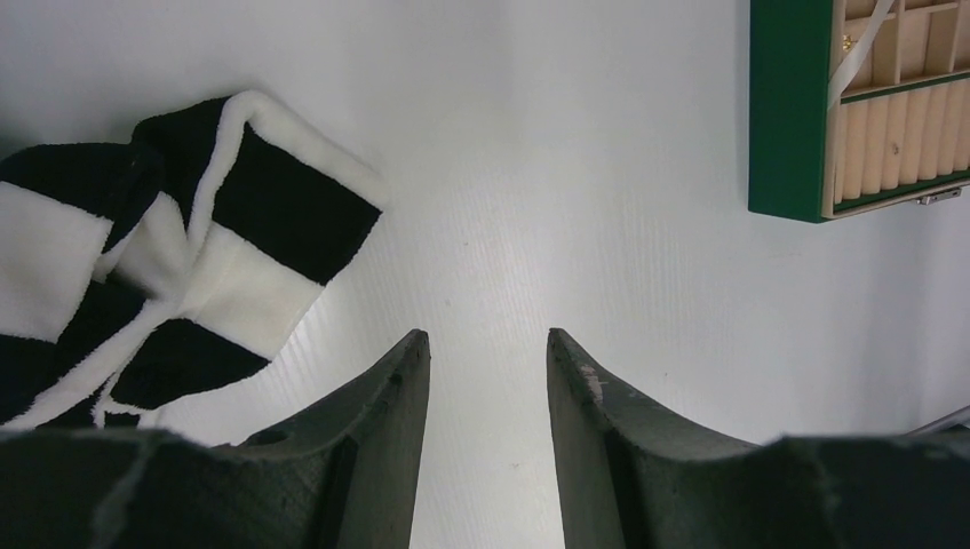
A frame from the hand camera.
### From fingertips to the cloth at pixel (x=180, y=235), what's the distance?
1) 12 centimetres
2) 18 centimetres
2)

